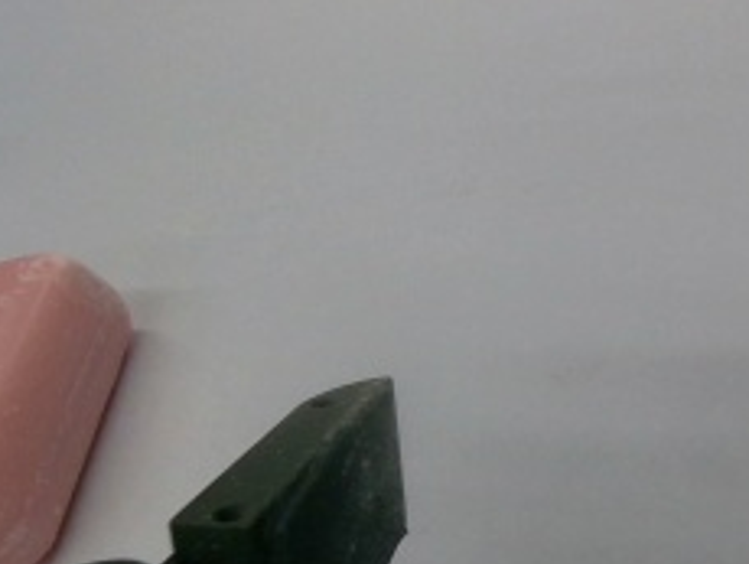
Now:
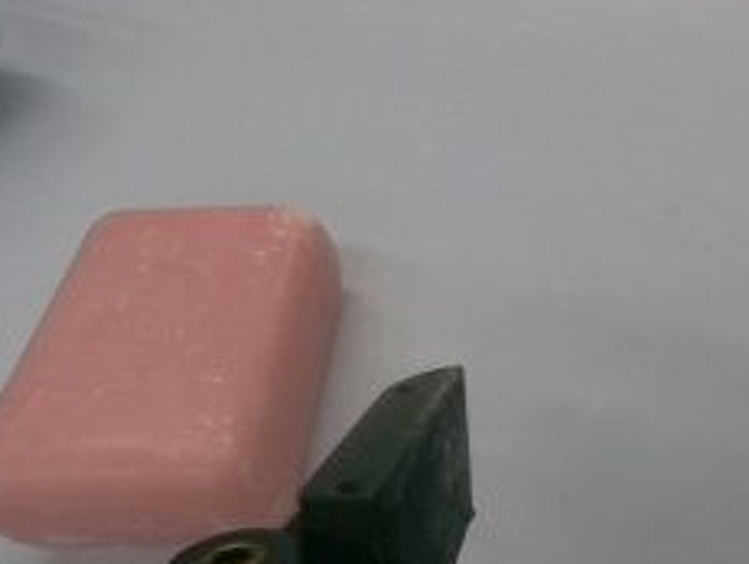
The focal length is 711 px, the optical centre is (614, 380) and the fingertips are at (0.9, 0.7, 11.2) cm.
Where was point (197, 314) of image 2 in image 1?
out of view
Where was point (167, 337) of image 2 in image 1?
out of view
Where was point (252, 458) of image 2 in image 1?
out of view
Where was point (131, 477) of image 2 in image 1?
out of view
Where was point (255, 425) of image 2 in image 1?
out of view
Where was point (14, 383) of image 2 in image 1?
out of view
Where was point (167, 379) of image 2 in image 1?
out of view
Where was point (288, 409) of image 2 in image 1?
[33, 440]
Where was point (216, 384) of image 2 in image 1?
out of view
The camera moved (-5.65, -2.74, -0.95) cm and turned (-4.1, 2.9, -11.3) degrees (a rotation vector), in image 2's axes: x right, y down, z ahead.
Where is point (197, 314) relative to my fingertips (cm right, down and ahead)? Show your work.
In image 1: out of view, so can't triangulate
Depth: about 14.3 cm
Right of the camera = (x - centre x) * depth / focal length = (197 - 614) * 14.3 / 711 = -8.4 cm
Down from the camera = (y - centre y) * depth / focal length = (314 - 380) * 14.3 / 711 = -1.3 cm
Offset = (right, down, depth) - fingertips = (-8.4, -1.3, 14.3) - (0.9, 0.7, 11.2) = (-9.3, -2.0, 3.1) cm
Between the fingers? no
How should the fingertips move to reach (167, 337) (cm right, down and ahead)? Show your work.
In image 1: out of view, so can't triangulate
Depth: about 13.9 cm
Right of the camera = (x - centre x) * depth / focal length = (167 - 614) * 13.9 / 711 = -8.7 cm
Down from the camera = (y - centre y) * depth / focal length = (337 - 380) * 13.9 / 711 = -0.8 cm
Offset = (right, down, depth) - fingertips = (-8.7, -0.8, 13.9) - (0.9, 0.7, 11.2) = (-9.6, -1.5, 2.7) cm
Between the fingers? no
